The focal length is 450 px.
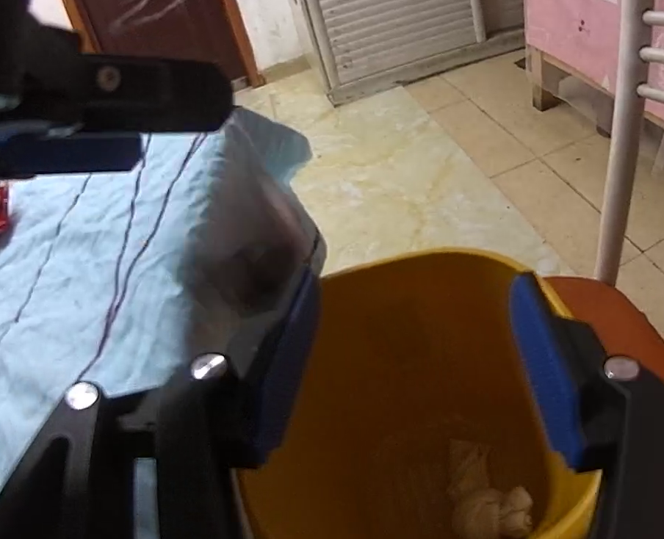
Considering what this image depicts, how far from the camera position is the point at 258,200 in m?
0.305

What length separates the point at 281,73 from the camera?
2.319m

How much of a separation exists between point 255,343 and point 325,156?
1.605 meters

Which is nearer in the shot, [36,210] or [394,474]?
[36,210]

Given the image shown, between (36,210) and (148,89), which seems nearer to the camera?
(148,89)

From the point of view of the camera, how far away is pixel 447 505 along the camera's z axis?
372 mm

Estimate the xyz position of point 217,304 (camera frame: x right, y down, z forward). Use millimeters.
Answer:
(-55, 18, 211)

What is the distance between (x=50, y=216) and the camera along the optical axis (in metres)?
0.281

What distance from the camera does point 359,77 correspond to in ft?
6.004

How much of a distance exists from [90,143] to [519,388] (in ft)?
1.215

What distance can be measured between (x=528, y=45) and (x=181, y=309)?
1534 mm

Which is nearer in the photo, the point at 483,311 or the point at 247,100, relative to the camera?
the point at 483,311

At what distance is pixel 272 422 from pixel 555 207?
124.6 centimetres

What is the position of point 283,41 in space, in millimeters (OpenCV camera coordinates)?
(-300, -1202, 2214)

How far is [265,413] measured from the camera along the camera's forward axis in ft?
0.266

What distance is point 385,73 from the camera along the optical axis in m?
1.822

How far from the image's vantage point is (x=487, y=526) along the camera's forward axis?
32.6 cm

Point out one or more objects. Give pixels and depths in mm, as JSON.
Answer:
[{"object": "cream sock", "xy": [492, 512], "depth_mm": 332}]
